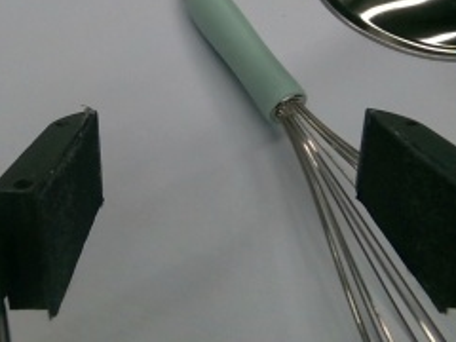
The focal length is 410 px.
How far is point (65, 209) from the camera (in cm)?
7.8
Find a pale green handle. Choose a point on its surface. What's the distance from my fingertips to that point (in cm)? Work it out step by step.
Where the fingertips would meet: at (223, 141), depth ≈ 11.4 cm
Pale green handle: at (270, 84), depth ≈ 19.3 cm
Ahead = object depth - fingertip depth = 19.3 - 11.4 = 7.9 cm
Right of the fingertips ≈ 2.9 cm
Down from the fingertips ≈ -2.1 cm
Total distance = √(ahead² + right² + down²) = √(7.9² + 2.9² + (-2.1)²) = 8.7 cm
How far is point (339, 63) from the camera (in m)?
0.243
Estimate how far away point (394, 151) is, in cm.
8.8
